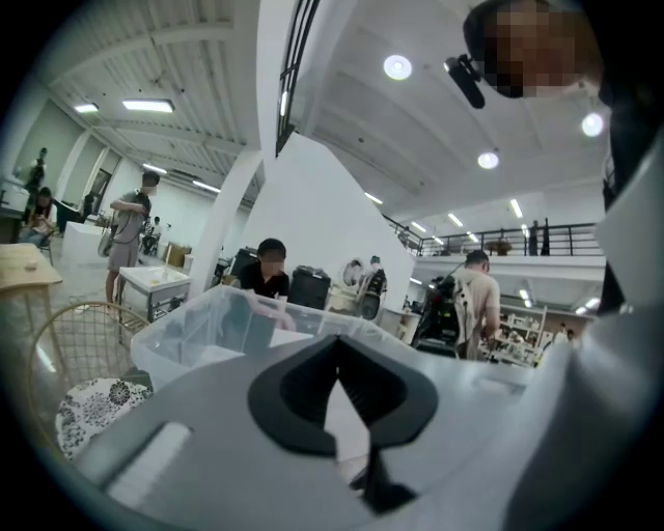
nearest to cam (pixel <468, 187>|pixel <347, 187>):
Pixel <347, 187>
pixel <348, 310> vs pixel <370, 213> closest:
Pixel <348, 310>
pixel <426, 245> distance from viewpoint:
6.50 m
